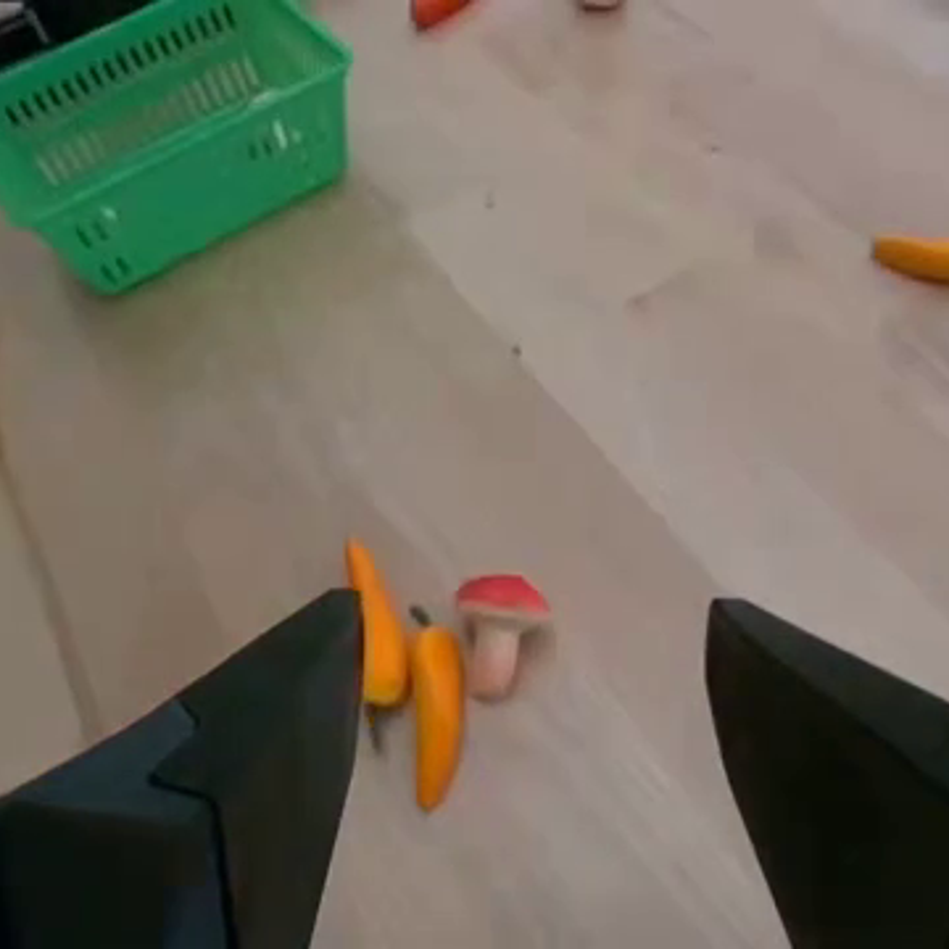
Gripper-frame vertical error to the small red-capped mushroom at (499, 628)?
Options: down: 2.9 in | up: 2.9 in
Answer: down: 2.9 in
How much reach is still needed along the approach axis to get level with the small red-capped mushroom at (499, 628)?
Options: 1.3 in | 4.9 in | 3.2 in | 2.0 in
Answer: 4.9 in
